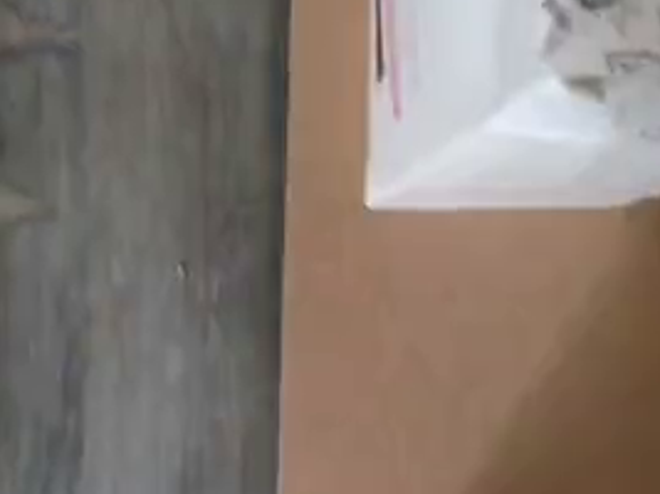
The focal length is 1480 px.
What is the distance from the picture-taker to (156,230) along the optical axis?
0.430 metres

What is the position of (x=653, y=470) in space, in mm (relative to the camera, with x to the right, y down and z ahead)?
(79, 54, 366)

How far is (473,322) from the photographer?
0.366 m

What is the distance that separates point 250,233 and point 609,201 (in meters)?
0.120

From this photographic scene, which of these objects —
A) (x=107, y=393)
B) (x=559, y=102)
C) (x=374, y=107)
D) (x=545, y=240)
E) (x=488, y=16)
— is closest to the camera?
(x=559, y=102)

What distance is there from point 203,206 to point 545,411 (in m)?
0.123

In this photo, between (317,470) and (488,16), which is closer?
(488,16)

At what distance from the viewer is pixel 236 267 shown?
1.418 feet

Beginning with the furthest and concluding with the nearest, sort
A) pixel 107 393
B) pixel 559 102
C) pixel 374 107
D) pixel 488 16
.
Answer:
pixel 107 393 > pixel 374 107 > pixel 488 16 > pixel 559 102

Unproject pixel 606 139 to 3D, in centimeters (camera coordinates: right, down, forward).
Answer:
(4.0, -1.5, 21.3)

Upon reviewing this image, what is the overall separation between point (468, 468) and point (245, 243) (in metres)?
0.106

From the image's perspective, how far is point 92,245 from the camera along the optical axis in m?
0.428

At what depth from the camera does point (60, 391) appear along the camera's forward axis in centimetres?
42.4

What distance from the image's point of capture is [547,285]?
368mm

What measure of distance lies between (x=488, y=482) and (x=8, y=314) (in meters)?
0.148

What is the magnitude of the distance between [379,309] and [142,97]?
0.112 metres

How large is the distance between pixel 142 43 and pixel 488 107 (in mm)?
229

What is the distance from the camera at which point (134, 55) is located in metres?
0.433

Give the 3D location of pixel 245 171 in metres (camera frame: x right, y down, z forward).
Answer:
(-0.025, -0.022, 0.434)

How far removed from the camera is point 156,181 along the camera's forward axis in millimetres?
431

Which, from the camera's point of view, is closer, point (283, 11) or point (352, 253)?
point (352, 253)

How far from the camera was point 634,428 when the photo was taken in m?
0.366

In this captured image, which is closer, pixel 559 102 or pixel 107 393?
pixel 559 102
